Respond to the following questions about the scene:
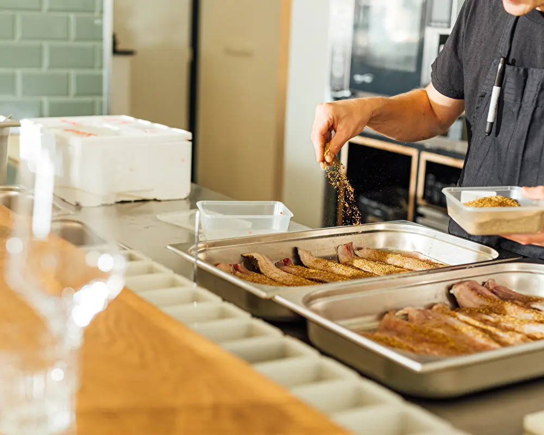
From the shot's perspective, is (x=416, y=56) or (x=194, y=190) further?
(x=416, y=56)

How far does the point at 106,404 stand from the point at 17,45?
8.47 feet

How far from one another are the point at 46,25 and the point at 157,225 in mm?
1647

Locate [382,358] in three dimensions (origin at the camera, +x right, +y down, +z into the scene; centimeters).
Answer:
(14, 18, 92)

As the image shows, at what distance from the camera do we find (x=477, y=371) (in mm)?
911

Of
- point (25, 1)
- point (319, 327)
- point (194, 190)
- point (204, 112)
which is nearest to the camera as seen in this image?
point (319, 327)

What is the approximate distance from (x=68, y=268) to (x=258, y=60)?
174 inches

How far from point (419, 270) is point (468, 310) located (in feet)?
0.53

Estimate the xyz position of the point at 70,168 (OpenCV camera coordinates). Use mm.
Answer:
(-539, -130, 1970)

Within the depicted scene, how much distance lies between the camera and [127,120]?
231 cm

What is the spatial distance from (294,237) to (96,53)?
199 centimetres

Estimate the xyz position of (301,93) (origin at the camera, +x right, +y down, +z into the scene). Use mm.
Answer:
(175, -732, 4328)

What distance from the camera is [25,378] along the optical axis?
756mm

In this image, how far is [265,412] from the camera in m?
0.77

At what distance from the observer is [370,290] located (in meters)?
1.20

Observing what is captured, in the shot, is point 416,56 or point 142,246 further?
point 416,56

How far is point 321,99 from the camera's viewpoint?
4.17 meters

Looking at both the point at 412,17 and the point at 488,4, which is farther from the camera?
the point at 412,17

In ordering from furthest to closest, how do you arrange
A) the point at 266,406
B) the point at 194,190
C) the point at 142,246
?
the point at 194,190
the point at 142,246
the point at 266,406

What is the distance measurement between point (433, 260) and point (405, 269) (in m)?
0.15

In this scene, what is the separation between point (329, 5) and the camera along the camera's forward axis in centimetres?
403

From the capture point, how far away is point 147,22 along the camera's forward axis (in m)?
5.30

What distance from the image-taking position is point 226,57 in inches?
211
